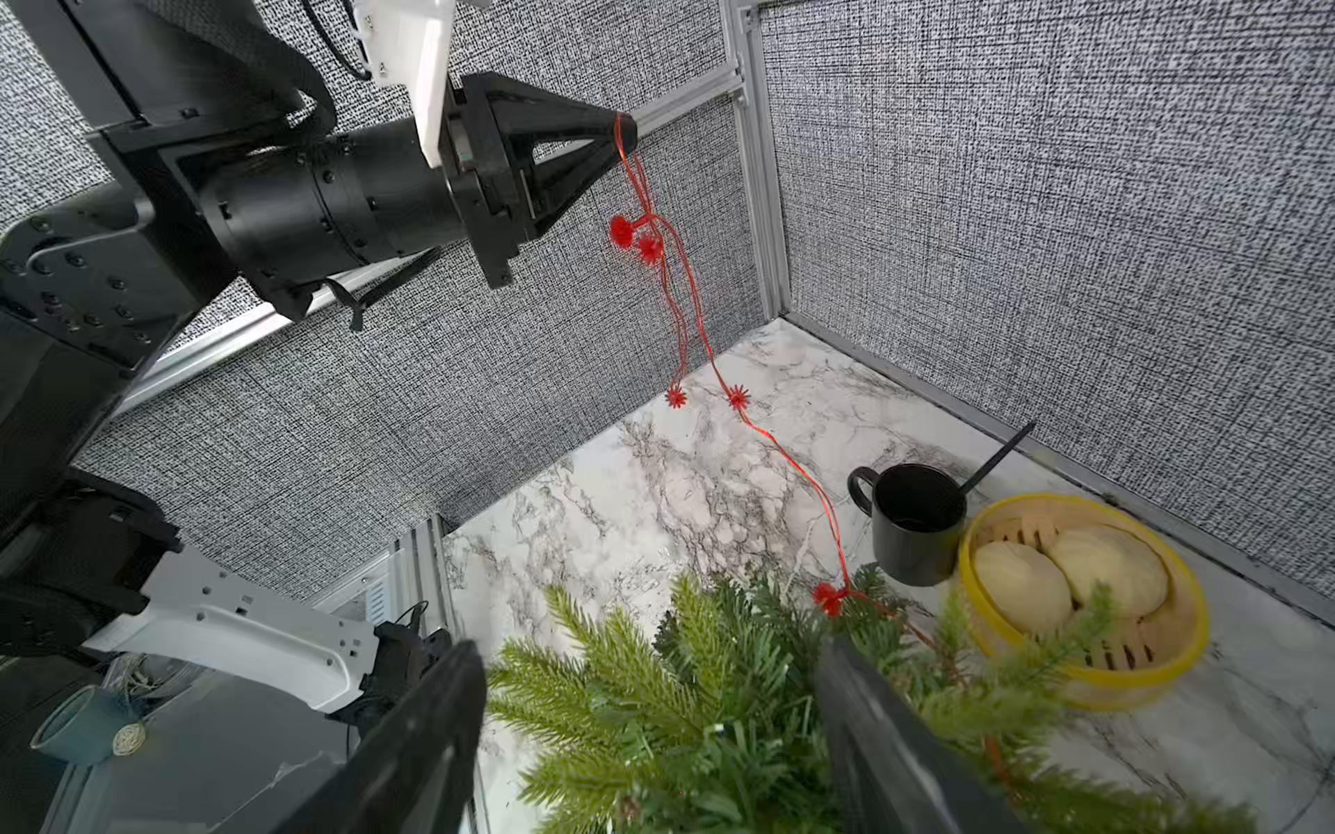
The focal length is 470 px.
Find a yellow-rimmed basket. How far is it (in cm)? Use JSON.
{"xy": [1151, 650], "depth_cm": 38.7}
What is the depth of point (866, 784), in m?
0.081
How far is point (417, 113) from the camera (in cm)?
19.7
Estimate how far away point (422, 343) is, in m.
0.688
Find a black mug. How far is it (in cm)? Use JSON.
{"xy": [915, 505], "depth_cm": 50.3}
